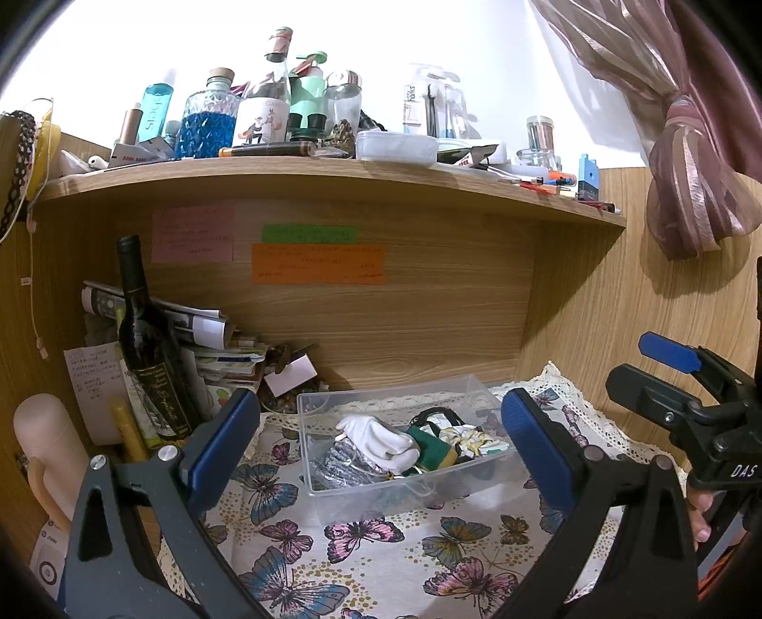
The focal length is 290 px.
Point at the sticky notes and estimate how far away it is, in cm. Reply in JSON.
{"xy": [316, 269], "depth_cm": 43.7}
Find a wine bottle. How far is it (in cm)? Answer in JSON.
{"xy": [147, 348], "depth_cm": 22.7}
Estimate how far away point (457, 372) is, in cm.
55.9
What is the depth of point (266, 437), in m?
0.335
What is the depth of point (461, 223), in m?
0.474
